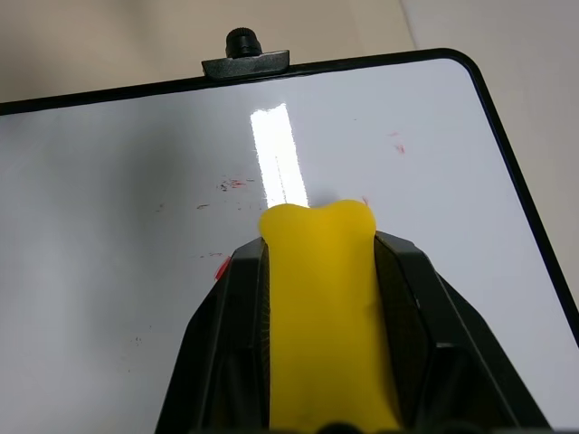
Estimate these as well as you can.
When the yellow eraser seen at (322, 298) and the spot at pixel (301, 204) are compared by distance to the camera, the closer is the yellow eraser seen at (322, 298).
When the spot at pixel (332, 144) and the spot at pixel (219, 306) are compared by distance to the camera, the closer is the spot at pixel (219, 306).
The spot at pixel (427, 124) has a depth from the camera of 0.125 m.
